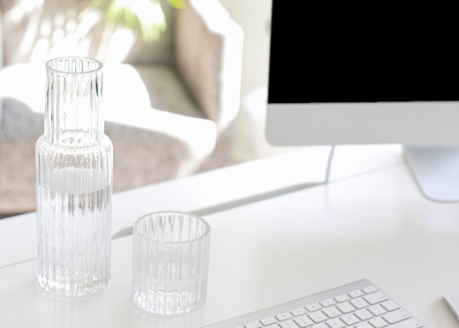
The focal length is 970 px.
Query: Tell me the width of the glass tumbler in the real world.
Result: Around 7.4 cm
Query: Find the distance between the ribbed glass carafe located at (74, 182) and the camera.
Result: Around 96.1 cm
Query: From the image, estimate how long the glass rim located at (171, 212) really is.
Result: Around 7.6 cm
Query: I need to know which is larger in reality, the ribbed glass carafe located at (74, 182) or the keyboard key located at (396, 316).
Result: The ribbed glass carafe
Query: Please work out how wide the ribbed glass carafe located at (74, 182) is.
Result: Around 7.3 cm
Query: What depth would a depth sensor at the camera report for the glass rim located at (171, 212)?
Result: Around 101.4 cm
